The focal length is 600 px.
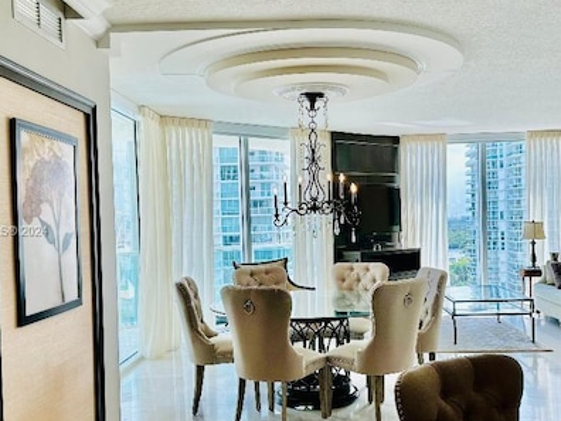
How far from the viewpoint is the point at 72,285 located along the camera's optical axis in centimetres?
307

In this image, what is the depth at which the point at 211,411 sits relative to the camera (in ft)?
14.9

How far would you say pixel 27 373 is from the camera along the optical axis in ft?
8.63

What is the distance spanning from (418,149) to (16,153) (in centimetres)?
698

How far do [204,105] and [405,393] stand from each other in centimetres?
494

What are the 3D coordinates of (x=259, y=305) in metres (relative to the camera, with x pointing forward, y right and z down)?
(3.85, -0.13, 0.61)

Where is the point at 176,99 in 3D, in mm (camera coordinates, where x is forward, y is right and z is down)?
(5850, -987, -1052)

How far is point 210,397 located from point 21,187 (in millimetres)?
2861

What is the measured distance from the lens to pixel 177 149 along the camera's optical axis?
678 centimetres

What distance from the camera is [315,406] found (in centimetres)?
448

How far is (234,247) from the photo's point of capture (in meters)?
7.55

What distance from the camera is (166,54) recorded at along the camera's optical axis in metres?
4.17

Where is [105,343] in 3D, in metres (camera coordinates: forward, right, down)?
(3.51, -1.01, 0.77)

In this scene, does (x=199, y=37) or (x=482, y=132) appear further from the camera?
(x=482, y=132)

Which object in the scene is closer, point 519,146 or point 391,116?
point 391,116

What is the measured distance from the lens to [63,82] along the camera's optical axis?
3.08m

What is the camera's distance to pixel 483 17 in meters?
3.48

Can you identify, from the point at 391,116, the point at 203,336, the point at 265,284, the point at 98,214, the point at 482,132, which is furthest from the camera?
the point at 482,132

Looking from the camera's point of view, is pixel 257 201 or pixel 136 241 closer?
pixel 136 241

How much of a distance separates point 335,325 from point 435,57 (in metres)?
2.15

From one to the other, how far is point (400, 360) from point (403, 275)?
4.18 m

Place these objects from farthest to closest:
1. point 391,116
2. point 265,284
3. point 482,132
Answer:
point 482,132 → point 391,116 → point 265,284

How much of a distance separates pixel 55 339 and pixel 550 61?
12.9ft
